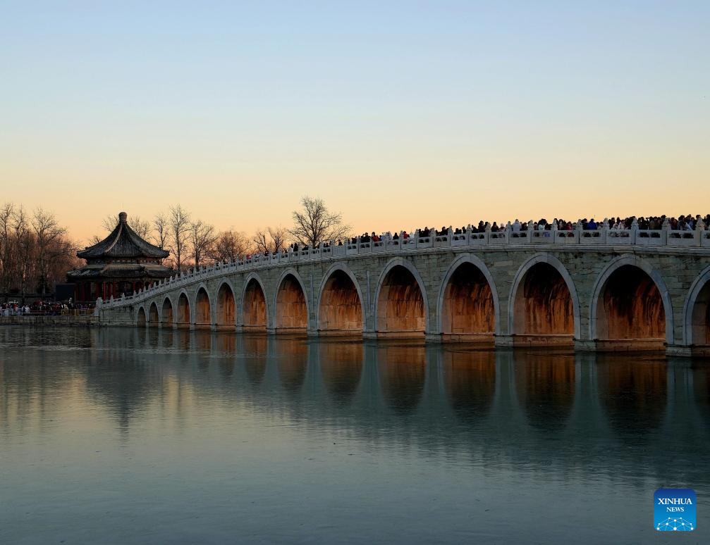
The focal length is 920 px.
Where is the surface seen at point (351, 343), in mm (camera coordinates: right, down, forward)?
(-163, 3314, 42500)

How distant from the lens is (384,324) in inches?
1753

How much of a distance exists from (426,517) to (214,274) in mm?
54279

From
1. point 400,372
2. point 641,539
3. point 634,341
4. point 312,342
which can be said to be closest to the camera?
point 641,539

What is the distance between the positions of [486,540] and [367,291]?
3542 cm

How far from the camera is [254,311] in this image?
60.9 meters

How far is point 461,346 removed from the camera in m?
38.4

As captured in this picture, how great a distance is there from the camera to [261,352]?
125 feet

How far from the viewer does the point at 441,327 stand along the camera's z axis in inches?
1565

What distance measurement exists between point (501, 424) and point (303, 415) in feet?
12.7

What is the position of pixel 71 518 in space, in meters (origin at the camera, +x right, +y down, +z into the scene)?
(-3.11, 2.71, 10.08)

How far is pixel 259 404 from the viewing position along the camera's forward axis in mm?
19641

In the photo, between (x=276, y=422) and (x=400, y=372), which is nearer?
(x=276, y=422)

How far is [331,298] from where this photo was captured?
4950 cm

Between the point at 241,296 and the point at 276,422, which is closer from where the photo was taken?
the point at 276,422

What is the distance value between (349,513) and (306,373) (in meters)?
17.1

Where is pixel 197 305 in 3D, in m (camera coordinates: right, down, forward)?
(-11.61, 2.41, 67.44)

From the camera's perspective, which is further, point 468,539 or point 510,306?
point 510,306

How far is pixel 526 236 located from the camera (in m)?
35.5

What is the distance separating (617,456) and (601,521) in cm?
363

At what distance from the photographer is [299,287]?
55.3 meters

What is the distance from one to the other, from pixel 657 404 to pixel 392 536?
11087 millimetres

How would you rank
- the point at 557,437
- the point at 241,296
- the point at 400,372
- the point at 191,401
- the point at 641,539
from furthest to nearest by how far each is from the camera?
the point at 241,296 → the point at 400,372 → the point at 191,401 → the point at 557,437 → the point at 641,539
